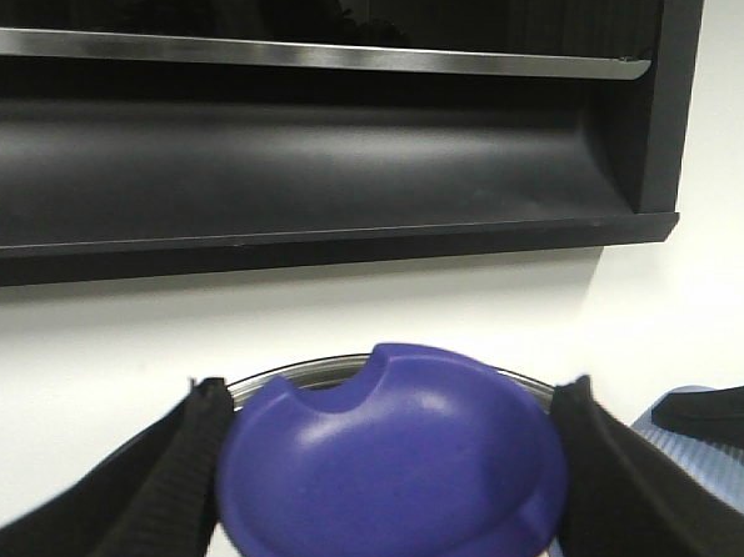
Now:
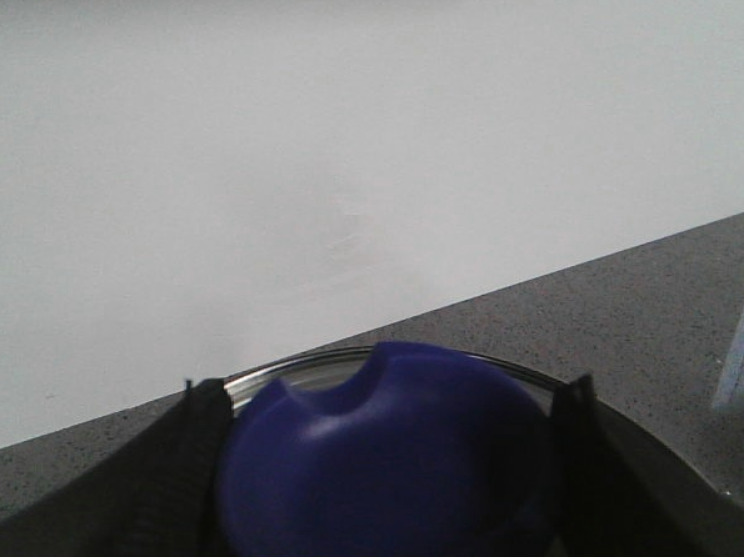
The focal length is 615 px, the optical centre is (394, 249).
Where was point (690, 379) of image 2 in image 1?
out of view
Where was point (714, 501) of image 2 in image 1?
on the gripper
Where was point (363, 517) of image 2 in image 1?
moved
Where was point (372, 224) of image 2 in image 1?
hidden
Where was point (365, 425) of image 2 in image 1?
moved
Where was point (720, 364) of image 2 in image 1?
out of view
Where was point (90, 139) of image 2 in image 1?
hidden
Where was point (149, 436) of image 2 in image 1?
on the gripper
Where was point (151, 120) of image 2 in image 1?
hidden
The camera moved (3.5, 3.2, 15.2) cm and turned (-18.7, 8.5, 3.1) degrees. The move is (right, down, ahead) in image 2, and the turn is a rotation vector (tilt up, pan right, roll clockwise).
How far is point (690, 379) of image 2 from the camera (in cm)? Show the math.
Match in image 1: out of view, so can't triangulate
Estimated depth ≈ 41.6 cm
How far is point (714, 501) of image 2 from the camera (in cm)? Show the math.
Match in image 1: it moves with the camera, so can't triangulate
Estimated depth ≈ 7.1 cm
